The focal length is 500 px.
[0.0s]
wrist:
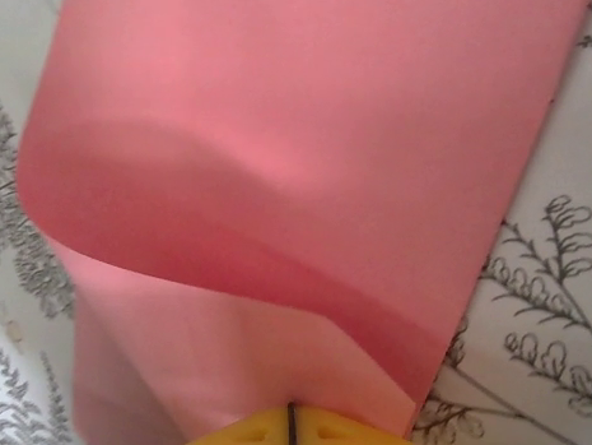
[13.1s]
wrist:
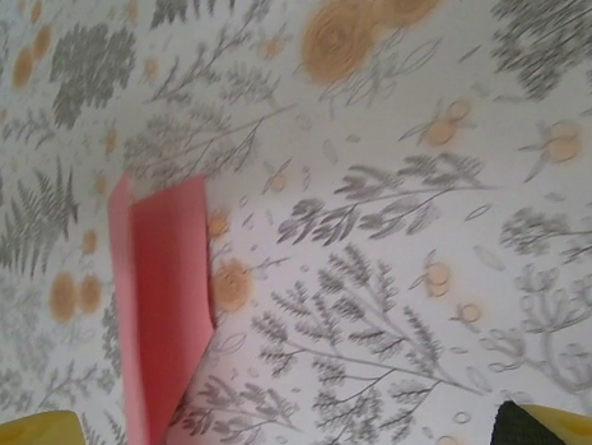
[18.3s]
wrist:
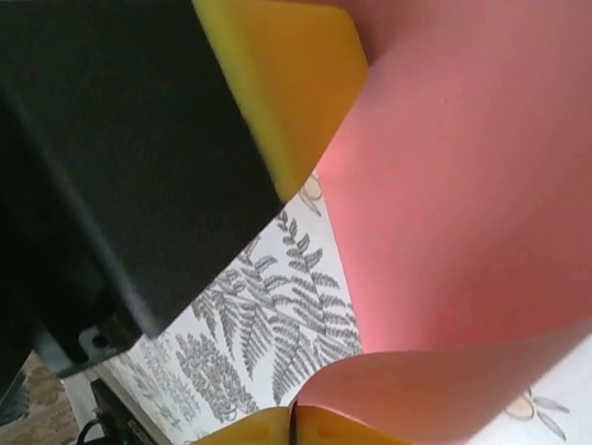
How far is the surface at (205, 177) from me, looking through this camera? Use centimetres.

7.9 cm

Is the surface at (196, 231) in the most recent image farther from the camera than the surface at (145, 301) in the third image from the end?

No

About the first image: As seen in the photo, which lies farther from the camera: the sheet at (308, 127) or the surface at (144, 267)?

The surface at (144, 267)

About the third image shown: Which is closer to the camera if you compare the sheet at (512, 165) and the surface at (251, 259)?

The sheet at (512, 165)

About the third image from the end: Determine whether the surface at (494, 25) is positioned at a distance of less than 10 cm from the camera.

Yes

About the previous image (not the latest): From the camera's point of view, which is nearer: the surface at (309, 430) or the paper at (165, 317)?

The surface at (309, 430)

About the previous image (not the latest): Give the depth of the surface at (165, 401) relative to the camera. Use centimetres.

30.2 cm

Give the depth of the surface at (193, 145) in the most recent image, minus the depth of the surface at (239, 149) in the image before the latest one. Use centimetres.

-20.9 cm

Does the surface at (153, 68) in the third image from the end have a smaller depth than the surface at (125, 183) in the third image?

No

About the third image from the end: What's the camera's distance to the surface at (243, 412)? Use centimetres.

10.1 cm

